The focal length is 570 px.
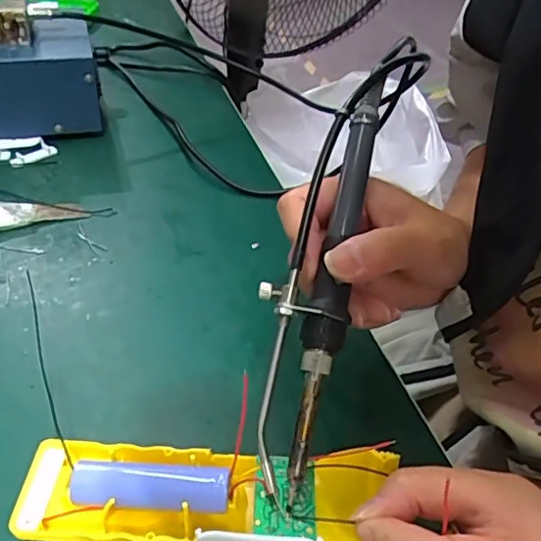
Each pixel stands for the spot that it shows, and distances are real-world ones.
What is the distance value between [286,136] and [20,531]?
0.77 m

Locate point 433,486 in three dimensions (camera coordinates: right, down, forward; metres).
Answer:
(0.066, 0.087, 0.230)

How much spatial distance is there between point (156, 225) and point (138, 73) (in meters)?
0.25

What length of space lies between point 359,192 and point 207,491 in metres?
0.15

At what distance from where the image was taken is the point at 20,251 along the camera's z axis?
374 millimetres

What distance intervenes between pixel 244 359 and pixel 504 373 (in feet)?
0.46

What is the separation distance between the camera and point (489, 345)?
0.965 ft

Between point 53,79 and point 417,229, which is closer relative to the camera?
point 417,229

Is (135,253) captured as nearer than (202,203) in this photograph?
Yes

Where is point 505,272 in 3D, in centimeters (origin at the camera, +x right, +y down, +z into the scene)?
(11.0, 0.1, 26.6)

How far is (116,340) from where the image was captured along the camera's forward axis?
33.0cm

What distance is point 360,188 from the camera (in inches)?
10.82

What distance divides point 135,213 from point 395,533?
11.23 inches

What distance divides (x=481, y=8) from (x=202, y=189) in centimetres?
22.6

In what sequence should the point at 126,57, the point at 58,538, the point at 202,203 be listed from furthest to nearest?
the point at 126,57 → the point at 202,203 → the point at 58,538

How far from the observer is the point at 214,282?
0.37 m

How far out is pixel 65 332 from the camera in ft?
1.09

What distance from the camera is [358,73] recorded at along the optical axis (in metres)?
0.95

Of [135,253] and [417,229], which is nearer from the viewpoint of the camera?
[417,229]

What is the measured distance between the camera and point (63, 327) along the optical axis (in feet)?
1.09

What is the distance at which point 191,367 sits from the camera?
0.32 m

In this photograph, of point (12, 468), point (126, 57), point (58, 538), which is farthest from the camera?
point (126, 57)

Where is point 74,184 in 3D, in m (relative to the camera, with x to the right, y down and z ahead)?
(-0.149, -0.065, 0.435)
